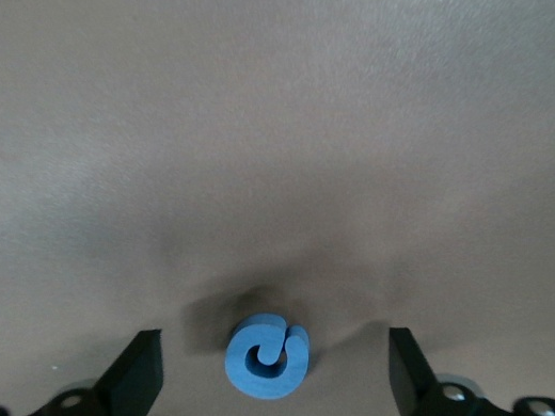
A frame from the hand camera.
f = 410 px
I'm trying to aim at the small chunky blue toy letter — tell me the sideways and up/down shift. Answer: 0.6 centimeters left and 0.9 centimeters down
Compute the depth of the small chunky blue toy letter in camera coordinates. Answer: 15.6 centimeters
